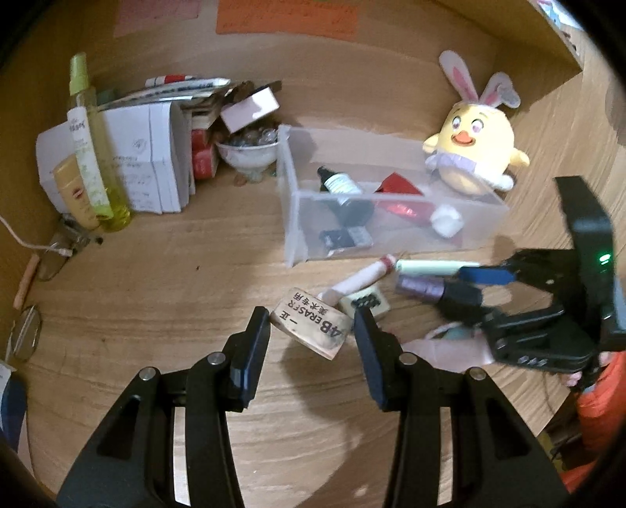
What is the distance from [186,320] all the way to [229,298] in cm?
4.0

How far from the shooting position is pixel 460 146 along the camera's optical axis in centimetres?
31.8

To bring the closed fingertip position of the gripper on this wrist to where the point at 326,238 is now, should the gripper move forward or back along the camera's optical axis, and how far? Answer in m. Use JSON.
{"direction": "forward", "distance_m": 0.073}

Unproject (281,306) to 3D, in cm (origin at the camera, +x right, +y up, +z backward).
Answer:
(-1.7, -2.9, -12.4)

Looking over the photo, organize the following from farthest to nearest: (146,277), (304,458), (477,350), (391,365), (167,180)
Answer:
(167,180) > (146,277) > (477,350) > (304,458) > (391,365)

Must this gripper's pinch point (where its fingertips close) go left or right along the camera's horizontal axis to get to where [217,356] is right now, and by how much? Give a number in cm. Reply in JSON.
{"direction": "left", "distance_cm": 3.5}

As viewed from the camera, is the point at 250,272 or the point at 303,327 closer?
the point at 303,327

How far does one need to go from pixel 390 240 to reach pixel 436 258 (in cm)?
7.3

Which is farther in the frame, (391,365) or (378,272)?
(378,272)

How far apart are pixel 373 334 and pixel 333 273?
0.13 m

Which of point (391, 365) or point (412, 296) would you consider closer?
point (391, 365)

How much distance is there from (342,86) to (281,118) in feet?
0.37

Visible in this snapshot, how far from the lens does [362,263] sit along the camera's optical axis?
230 mm

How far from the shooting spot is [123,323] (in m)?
0.15

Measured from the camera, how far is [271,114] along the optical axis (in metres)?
0.34

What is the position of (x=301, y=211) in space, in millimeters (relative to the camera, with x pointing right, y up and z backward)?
(-8, 29, -173)

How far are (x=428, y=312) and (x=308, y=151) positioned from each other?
9.47 inches

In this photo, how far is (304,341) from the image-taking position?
0.12 m

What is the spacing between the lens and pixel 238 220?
254mm

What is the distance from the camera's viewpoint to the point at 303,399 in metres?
0.14

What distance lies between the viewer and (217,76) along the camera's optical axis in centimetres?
27.0

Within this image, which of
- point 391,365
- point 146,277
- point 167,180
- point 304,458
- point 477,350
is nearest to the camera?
point 391,365

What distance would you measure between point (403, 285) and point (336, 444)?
14.1 cm

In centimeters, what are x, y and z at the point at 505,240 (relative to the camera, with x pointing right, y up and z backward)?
(31.1, 1.9, -29.6)

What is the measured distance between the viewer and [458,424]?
53 mm

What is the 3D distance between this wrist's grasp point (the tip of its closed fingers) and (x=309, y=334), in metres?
0.02

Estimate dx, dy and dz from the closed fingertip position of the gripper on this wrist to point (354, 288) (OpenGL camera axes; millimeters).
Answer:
(34, 5, -62)
